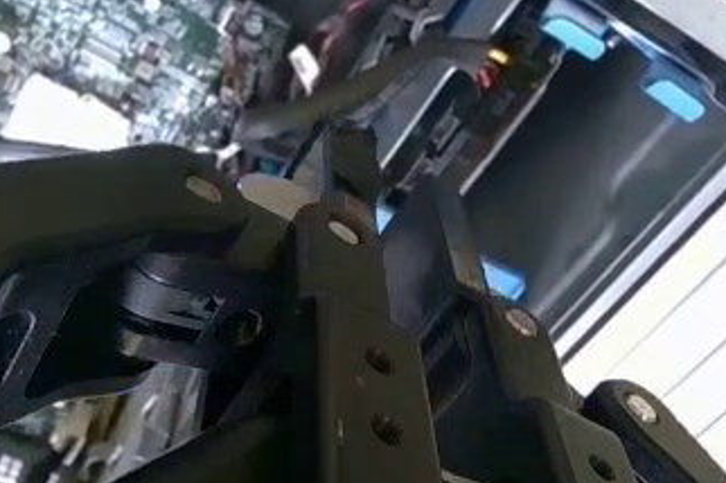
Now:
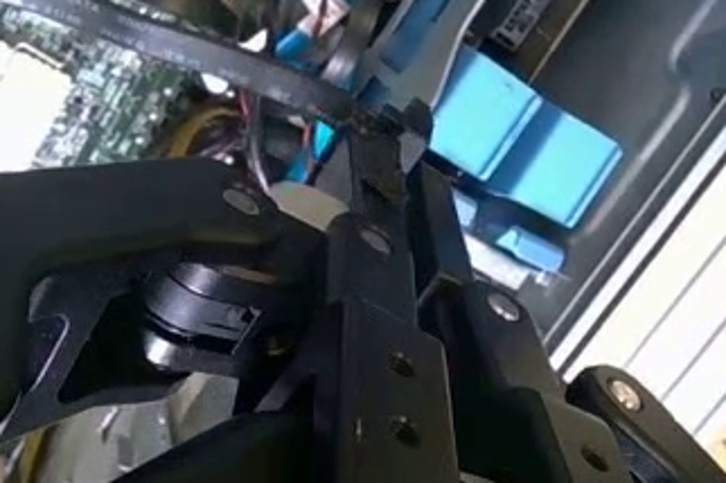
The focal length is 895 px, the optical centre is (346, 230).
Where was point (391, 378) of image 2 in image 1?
on the gripper
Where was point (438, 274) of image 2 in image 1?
on the gripper
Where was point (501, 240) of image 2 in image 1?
hidden
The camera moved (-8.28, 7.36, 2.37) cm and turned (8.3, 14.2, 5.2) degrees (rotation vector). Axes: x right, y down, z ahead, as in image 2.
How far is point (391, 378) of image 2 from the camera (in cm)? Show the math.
In image 1: it moves with the camera, so can't triangulate
Estimated depth ≈ 8.9 cm
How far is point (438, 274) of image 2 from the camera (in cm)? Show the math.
In image 1: it moves with the camera, so can't triangulate
Estimated depth ≈ 12.7 cm
